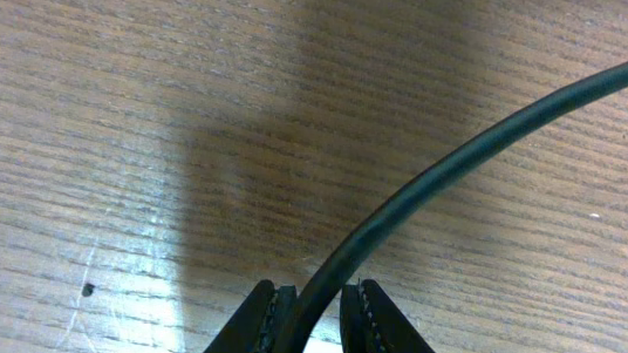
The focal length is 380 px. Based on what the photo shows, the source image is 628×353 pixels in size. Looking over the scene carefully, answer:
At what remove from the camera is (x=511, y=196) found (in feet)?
0.372

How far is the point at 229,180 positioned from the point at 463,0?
0.273 feet

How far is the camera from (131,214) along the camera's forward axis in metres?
0.106

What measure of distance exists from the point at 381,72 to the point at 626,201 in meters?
0.087

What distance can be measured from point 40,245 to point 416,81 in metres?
0.115

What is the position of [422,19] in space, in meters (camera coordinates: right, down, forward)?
(0.030, -0.044, 0.105)

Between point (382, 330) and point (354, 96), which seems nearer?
point (382, 330)

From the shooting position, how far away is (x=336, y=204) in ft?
0.360

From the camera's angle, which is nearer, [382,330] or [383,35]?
[382,330]

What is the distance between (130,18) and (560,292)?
149 mm

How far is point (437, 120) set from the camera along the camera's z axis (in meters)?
0.109

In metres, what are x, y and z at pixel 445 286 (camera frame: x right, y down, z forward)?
(0.040, 0.033, 0.115)

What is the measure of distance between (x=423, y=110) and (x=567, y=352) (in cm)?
9.1

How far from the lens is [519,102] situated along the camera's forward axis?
0.362ft

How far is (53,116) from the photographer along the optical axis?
4.00 inches

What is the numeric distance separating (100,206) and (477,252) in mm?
110

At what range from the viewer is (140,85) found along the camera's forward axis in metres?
0.102

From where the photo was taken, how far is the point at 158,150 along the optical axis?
0.105m

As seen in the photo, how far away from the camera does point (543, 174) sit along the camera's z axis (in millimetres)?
113

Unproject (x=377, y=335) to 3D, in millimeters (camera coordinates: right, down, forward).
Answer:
(11, 28, 68)
